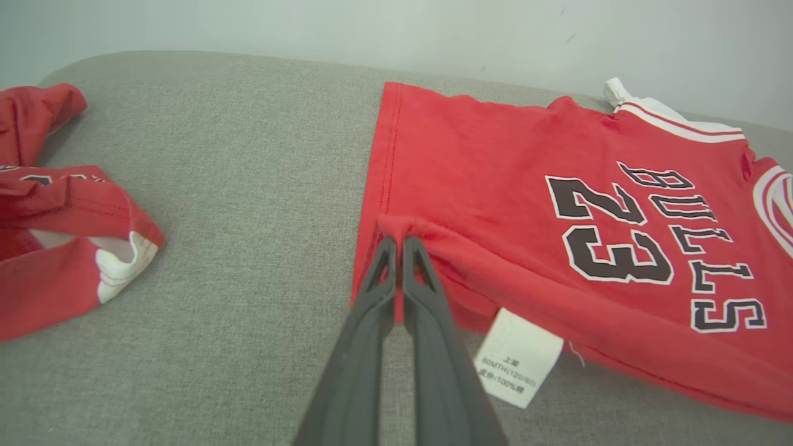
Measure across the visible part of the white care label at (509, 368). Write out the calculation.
Actual span ≈ 3.0 cm
Edge pixels: (495, 396), (533, 324)
Span in the image = √((533 − 495)² + (396 − 324)²) = 81 px
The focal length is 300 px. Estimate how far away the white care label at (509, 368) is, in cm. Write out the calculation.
Distance = focal length × actual span / span in the image = 300 × 3.0 / 81 = 11.1 cm
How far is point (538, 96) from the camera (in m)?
0.334
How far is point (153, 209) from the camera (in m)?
0.186
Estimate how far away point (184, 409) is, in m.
0.134
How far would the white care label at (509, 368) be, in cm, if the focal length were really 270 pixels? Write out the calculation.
Distance = focal length × actual span / span in the image = 270 × 3.0 / 81 = 10.0 cm
